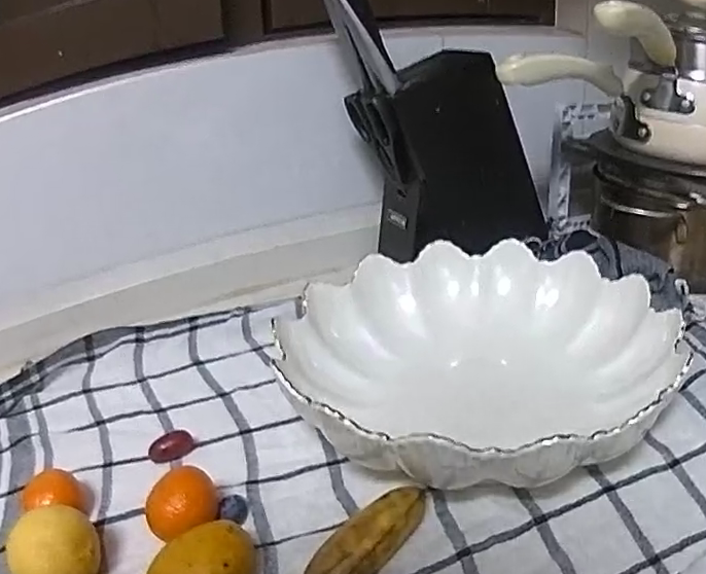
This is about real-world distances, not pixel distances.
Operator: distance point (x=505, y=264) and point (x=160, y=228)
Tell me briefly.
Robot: The straight-line distance between point (x=505, y=264) and point (x=160, y=228) is 35.5 cm.
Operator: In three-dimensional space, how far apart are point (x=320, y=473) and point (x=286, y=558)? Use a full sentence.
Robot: The actual distance between point (x=320, y=473) and point (x=286, y=558) is close to 7.4 cm.
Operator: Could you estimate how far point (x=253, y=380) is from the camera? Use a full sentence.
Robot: Relative to the camera, point (x=253, y=380) sits at a depth of 52.0 cm.
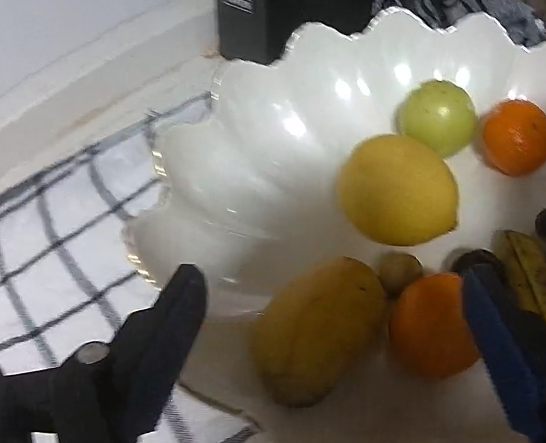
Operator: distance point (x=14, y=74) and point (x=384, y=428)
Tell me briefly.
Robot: The straight-line distance between point (x=14, y=74) and point (x=384, y=428) is 38.4 cm.
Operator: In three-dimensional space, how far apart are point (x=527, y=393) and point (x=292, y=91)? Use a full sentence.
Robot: The actual distance between point (x=527, y=393) and point (x=292, y=91) is close to 23.3 cm.
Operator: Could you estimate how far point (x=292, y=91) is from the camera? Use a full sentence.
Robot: Relative to the camera, point (x=292, y=91) sits at a depth of 26.1 cm.
